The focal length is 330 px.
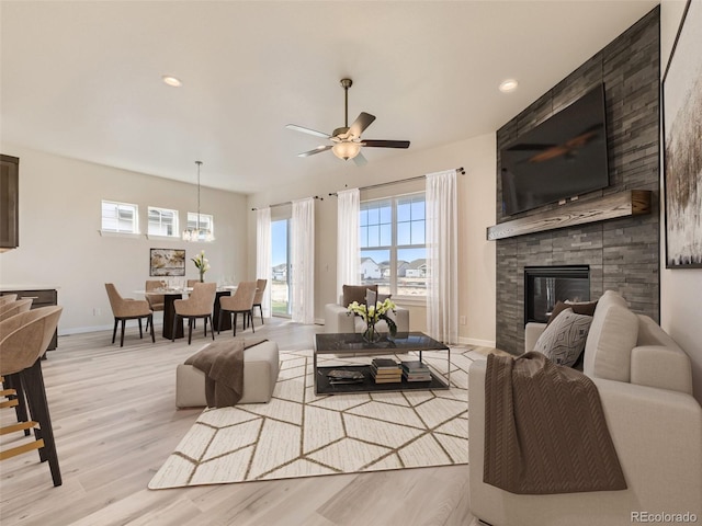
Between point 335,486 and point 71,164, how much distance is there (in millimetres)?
6651

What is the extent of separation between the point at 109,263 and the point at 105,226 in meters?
0.69

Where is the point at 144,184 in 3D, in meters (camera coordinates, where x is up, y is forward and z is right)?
(1.54, 6.41, -4.06)

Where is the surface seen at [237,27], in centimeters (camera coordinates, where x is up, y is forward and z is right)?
(180, 250, -87)

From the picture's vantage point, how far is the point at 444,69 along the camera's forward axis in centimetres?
305

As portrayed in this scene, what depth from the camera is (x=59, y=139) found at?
4.66m

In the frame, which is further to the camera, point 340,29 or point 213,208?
point 213,208

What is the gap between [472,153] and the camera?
469 centimetres

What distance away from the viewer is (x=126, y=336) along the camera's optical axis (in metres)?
5.23

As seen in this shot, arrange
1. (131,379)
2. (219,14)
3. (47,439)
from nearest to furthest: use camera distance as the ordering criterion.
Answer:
1. (47,439)
2. (219,14)
3. (131,379)

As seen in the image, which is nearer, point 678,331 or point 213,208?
point 678,331

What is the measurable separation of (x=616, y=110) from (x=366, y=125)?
2.07 metres

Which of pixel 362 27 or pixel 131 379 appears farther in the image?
pixel 131 379

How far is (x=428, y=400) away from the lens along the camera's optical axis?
2730 millimetres

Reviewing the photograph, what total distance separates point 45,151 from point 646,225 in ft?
25.3

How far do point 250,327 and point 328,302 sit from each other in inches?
61.6

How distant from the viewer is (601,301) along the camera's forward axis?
191cm

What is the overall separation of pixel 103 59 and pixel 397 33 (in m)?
2.56

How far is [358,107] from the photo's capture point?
373cm

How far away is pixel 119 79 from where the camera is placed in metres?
3.17

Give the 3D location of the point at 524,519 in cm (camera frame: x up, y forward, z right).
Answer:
(-101, 129, 69)

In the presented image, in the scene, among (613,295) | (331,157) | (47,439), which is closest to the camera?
(47,439)

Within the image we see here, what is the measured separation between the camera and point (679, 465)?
1.09 metres
